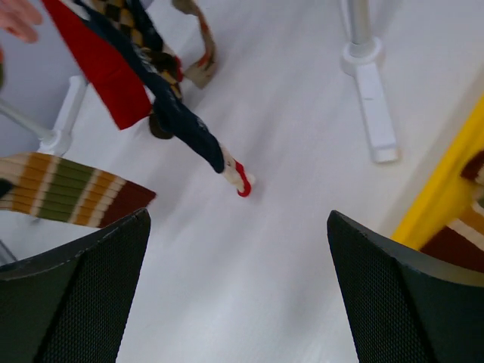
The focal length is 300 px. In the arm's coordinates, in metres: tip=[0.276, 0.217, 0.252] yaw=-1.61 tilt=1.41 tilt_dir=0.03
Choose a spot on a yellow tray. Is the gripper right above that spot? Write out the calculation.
Yellow tray: pixel (446, 194)
Spot straight below the gripper: (315, 291)
Gap right in the picture ≈ 0.156 m
Gap up in the picture ≈ 0.091 m
Picture right, in the arm's axes = (cos(yaw), sin(yaw)) = (cos(-1.61), sin(-1.61)) = (-0.039, -0.999)
Picture up, in the arm's axes = (-sin(yaw), cos(yaw)) = (0.999, -0.039)
Move = gap right × picture right + gap up × picture up = 0.156 × (-0.039, -0.999) + 0.091 × (0.999, -0.039) = (0.085, -0.159) m
New position = tip + move = (0.276, 0.217) + (0.085, -0.159) = (0.361, 0.058) m
Distance to move = √(0.085² + (-0.159)²) = 0.180 m
Lined up (within 0.02 m)? 0.180 ≥ 0.02, so no
